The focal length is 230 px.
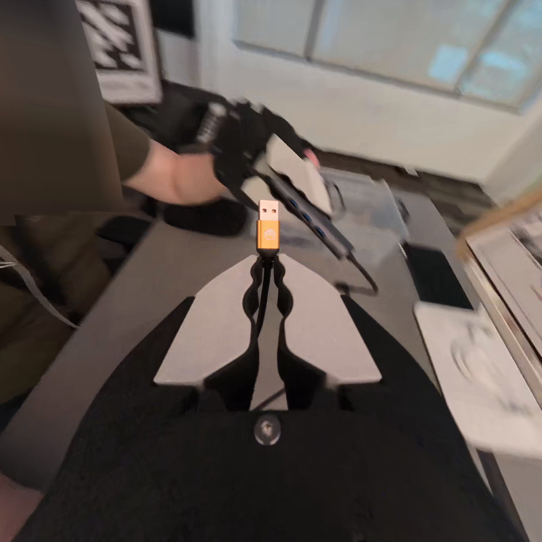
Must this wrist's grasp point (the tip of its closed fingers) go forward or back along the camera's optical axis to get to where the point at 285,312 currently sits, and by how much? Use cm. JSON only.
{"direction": "back", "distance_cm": 4.4}

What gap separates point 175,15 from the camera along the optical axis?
3.304 ft

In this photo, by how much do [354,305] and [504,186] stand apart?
12.129 feet

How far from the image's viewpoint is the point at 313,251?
501mm

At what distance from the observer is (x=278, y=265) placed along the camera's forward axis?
0.388ft

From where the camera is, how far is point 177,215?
490 mm

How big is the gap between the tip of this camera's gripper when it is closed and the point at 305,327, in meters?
0.071

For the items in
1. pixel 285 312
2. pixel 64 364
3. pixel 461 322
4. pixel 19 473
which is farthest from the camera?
pixel 461 322

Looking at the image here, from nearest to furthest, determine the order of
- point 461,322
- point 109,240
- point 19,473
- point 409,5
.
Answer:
point 19,473
point 461,322
point 109,240
point 409,5

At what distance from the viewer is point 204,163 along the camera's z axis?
44.5 centimetres

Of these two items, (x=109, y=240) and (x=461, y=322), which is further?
(x=109, y=240)

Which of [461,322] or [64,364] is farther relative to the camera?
[461,322]

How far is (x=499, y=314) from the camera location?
277mm

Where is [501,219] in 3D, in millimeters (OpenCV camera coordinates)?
(341, -76, 337)

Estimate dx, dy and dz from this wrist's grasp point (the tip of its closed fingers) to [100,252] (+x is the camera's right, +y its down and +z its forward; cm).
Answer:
(-45.6, -4.3, 46.7)

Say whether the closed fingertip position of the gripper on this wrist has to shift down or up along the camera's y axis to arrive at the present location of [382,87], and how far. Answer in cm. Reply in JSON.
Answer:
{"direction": "up", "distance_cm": 181.2}

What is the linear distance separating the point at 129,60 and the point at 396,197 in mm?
910

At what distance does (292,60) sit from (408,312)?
2.727 meters

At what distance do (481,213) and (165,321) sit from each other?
327.4cm

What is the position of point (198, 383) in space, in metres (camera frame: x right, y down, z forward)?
(-0.020, 0.031, 0.063)

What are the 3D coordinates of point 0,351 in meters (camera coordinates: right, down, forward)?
(-0.374, 0.111, 0.315)

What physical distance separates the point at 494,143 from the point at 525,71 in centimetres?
60.9

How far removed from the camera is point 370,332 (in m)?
0.079

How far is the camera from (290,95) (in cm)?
237.4

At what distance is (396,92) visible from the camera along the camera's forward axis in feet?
7.458

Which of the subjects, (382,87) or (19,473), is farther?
(382,87)

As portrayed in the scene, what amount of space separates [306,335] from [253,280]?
3.9 cm
